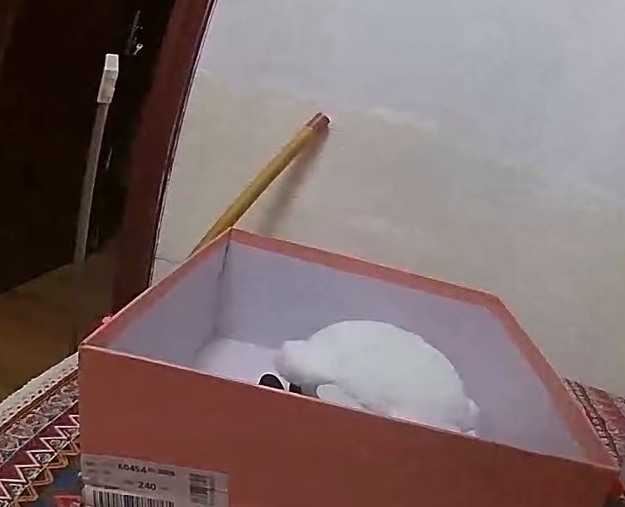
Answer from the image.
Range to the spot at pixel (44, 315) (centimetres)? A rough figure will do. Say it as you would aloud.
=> one hundred sixty-seven centimetres
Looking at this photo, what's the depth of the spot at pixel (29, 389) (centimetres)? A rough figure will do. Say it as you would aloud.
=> forty-four centimetres
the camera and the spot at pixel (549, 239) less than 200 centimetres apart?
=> yes
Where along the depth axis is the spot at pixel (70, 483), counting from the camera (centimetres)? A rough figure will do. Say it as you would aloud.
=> thirty-two centimetres
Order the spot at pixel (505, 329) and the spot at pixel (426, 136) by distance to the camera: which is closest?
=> the spot at pixel (505, 329)
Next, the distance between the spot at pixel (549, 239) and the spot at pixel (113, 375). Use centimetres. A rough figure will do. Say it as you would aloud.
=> seventy-four centimetres
